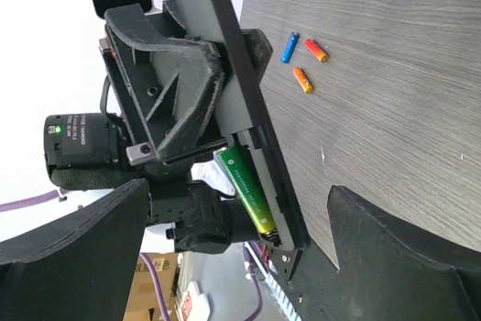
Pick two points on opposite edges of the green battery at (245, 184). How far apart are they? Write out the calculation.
Real span ≈ 4.3 cm
Opposite edges: (226, 148), (272, 233)
Apparent span = √((272 - 226)² + (233 - 148)²) = 97 px
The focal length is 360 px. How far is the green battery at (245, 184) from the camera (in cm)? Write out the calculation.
Depth = focal length · real span / apparent span = 360 · 4.3 / 97 = 16.0 cm
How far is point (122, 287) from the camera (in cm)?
11.8
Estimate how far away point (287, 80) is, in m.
0.487
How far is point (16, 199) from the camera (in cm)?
34.2
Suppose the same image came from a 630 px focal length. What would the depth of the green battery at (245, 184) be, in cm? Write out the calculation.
Depth = focal length · real span / apparent span = 630 · 4.3 / 97 = 27.9 cm
